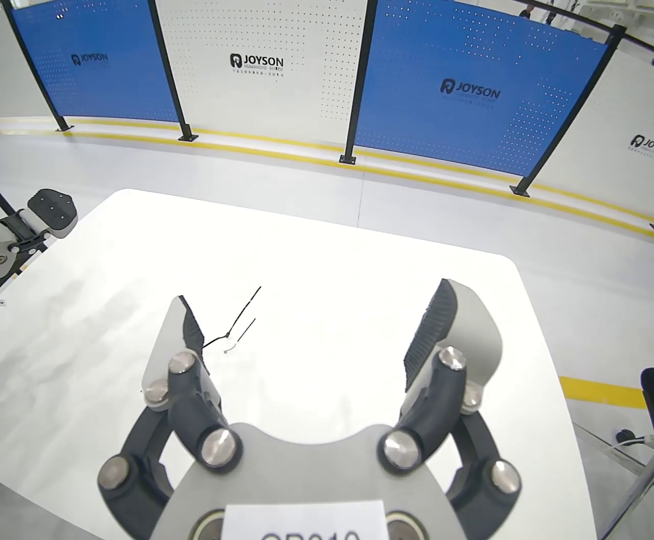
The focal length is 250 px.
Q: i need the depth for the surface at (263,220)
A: Looks like 56.8 centimetres.
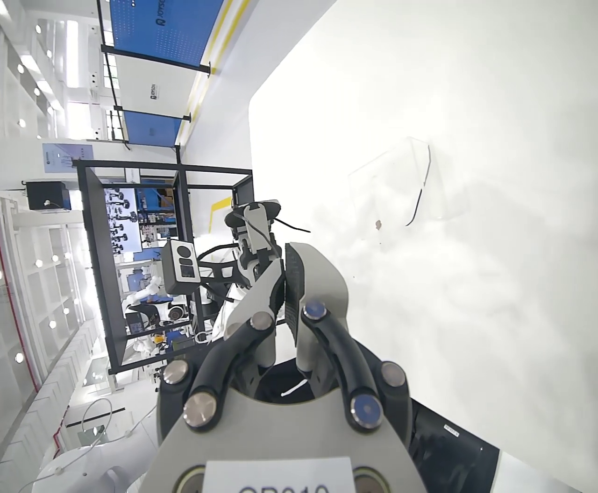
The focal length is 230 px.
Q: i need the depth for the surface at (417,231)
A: Looks like 27.8 centimetres.
